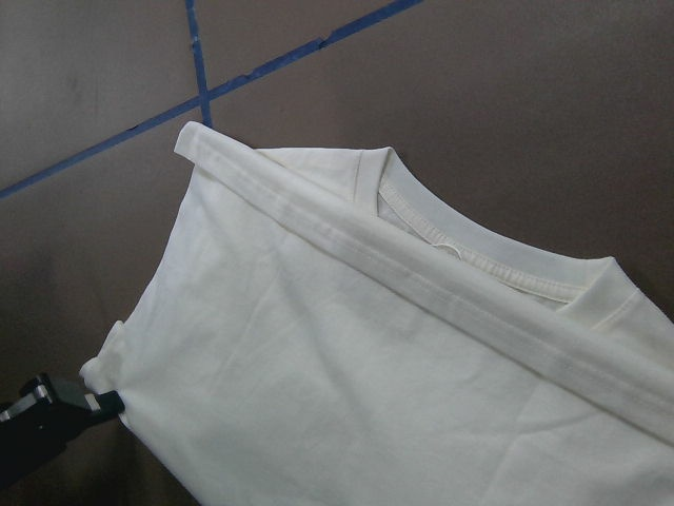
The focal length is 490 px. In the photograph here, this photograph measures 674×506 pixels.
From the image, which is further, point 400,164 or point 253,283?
point 253,283

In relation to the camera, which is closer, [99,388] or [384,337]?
[384,337]

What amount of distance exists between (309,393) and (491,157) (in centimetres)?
21.6

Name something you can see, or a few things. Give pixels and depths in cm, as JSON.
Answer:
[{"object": "shirt", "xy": [316, 370], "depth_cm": 36.9}]

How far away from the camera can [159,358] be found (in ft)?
1.45

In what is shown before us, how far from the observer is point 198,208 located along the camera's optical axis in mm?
438

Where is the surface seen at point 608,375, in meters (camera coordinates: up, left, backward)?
(-0.073, -0.157, -0.284)

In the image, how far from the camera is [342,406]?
1.167ft

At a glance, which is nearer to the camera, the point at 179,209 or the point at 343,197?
the point at 343,197

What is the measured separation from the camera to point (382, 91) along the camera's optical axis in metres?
0.37

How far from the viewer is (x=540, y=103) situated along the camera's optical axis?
0.32 metres

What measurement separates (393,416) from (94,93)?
45.0cm

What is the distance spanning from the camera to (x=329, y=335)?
36.7cm

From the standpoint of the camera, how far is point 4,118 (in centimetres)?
59.5

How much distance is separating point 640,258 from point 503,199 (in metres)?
0.09

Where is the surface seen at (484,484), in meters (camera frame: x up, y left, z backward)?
(-0.147, -0.093, -0.308)

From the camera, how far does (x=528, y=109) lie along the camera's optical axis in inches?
12.67

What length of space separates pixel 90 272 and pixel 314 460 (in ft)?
1.01
